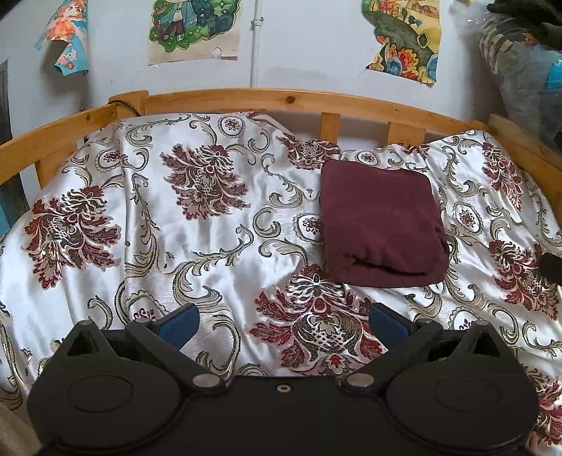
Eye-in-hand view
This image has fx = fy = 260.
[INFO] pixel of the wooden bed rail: (267, 98)
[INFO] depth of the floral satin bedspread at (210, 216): 38.8cm
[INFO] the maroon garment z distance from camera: 33.4cm
